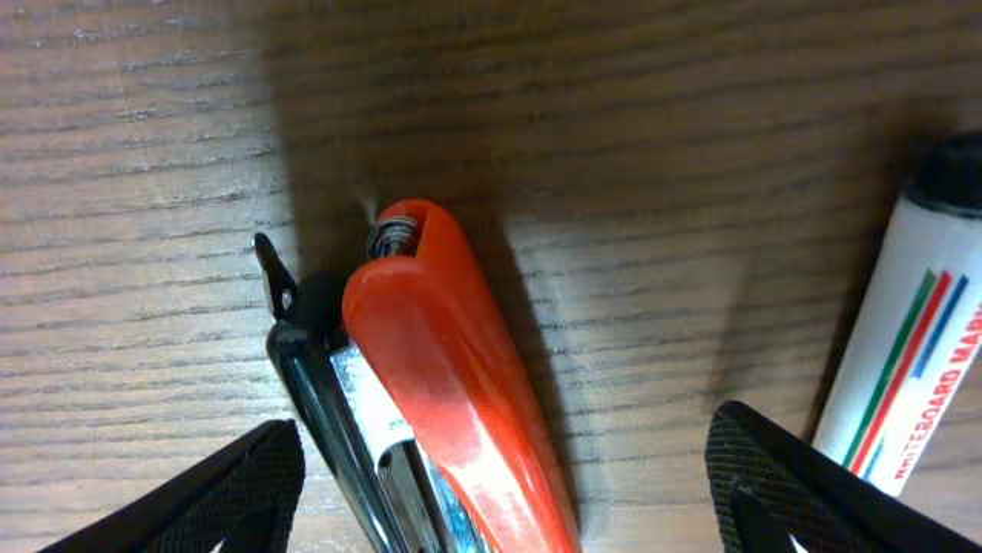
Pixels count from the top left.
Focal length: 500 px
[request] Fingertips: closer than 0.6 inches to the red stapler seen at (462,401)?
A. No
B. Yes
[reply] A
